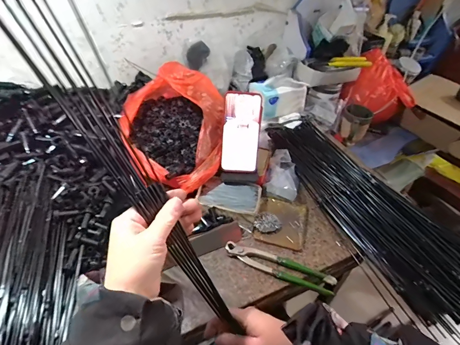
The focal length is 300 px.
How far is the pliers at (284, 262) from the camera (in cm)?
53.4
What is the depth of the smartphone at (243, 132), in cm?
61.9
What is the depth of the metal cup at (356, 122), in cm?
89.2
